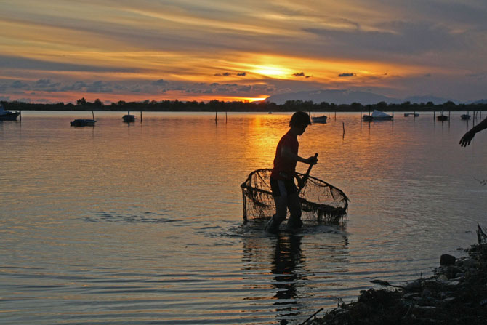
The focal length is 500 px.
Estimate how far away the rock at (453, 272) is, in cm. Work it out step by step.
Endpoints: (445, 272), (462, 272)
Actual size ≈ 23.0 cm
Size in pixels = 462 - 445 = 17 px
Distance from the camera = focal length · actual size / size in pixels = 500 · 23.0 / 17 = 676.5 cm
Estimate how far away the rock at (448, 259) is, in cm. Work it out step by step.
Endpoints: (439, 259), (456, 259)
Actual size ≈ 25.0 cm
Size in pixels = 456 - 439 = 17 px
Distance from the camera = focal length · actual size / size in pixels = 500 · 25.0 / 17 = 735.3 cm
